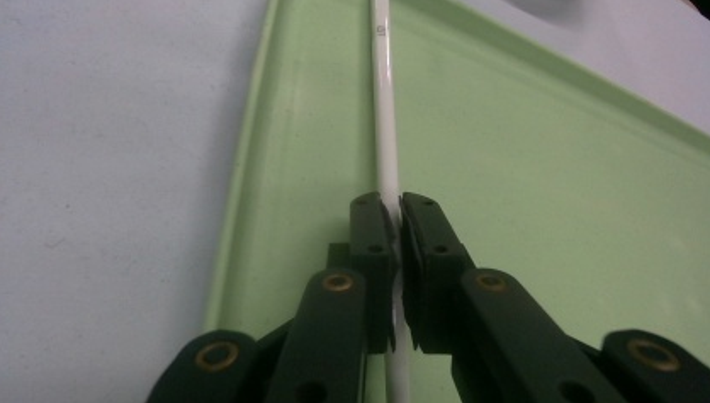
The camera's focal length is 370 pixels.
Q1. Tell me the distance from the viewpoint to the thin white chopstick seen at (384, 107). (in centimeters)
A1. 13 cm

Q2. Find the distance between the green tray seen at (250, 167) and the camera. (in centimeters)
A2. 10 cm

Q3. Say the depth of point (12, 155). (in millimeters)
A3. 86 mm

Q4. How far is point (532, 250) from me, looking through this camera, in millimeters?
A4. 150 mm

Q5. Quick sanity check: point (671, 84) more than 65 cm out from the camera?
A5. no

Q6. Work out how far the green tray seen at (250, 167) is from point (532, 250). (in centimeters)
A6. 12 cm

